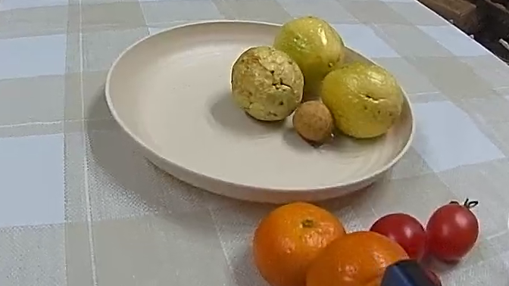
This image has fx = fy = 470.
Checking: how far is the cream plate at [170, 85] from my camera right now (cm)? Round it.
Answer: 33 cm
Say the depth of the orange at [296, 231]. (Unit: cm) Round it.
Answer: 19 cm
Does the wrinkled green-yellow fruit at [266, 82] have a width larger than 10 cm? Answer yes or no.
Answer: no
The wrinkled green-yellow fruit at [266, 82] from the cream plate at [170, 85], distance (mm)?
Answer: 82 mm
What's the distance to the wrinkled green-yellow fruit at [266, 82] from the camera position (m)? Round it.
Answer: 0.27 m
